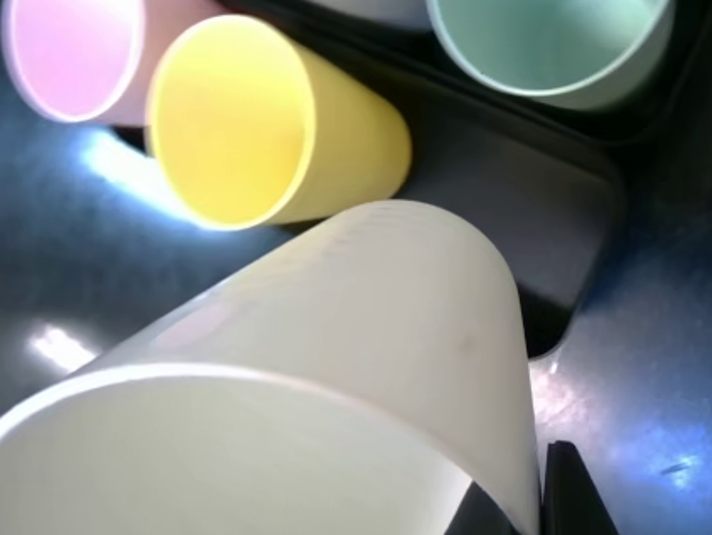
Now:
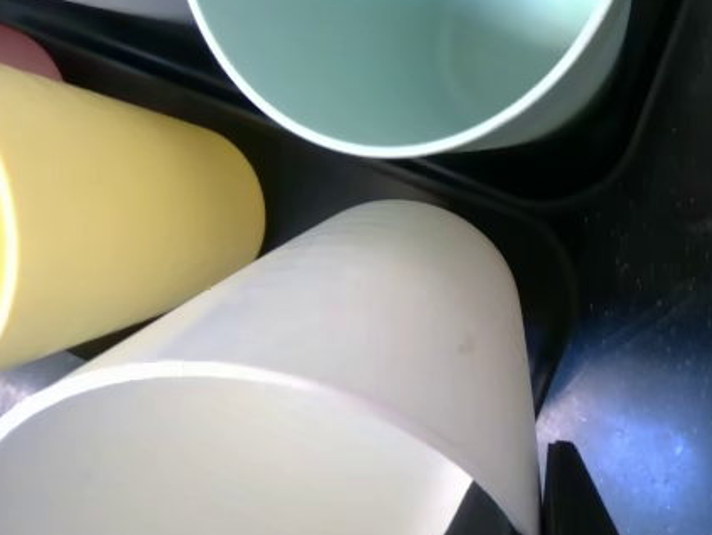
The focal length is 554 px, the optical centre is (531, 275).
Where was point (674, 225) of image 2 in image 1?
[695, 175]
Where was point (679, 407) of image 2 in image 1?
[690, 305]
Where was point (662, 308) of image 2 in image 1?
[683, 233]
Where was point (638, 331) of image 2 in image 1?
[665, 249]
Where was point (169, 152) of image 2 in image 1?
[368, 101]
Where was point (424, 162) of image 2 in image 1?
[525, 124]
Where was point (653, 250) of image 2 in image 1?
[680, 192]
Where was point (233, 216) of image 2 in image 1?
[394, 150]
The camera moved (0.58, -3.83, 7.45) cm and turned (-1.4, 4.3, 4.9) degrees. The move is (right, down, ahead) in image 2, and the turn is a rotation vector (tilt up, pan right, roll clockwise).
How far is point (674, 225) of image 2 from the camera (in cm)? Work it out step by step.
Match in image 1: (695, 175)
Lens distortion: small
Without the rotation = (695, 175) rotated by (1.4, -4.3, -4.9) degrees = (642, 151)
Parallax in y = 151 − 225 = -74 px
Pixels from centre = 151 − 275 = -124 px
Depth = (focal length × move down − pixels from centre × move ahead) / parallax = (554 × (-3.83) − (-124) × 7.45) / (-74) = (-2121.82 − (-923.8)) / (-74) = -1198.02 / (-74) = 16.2 cm
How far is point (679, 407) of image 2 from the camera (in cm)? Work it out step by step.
Match in image 1: (690, 305)
Lens distortion: small
Without the rotation = (690, 305) rotated by (1.4, -4.3, -4.9) degrees = (647, 279)
Parallax in y = 279 − 407 = -128 px
Pixels from centre = 279 − 275 = 4 px
Depth = (focal length × move down − pixels from centre × move ahead) / parallax = (554 × (-3.83) − 4 × 7.45) / (-128) = (-2121.82 − 29.8) / (-128) = -2151.62 / (-128) = 16.8 cm
